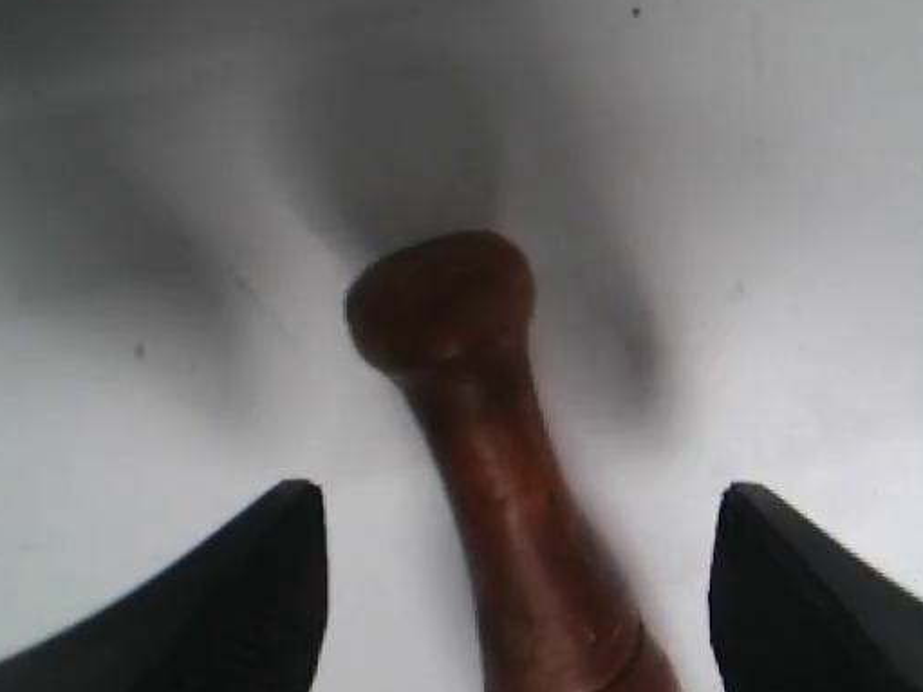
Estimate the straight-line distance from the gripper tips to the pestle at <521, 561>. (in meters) 0.005 m
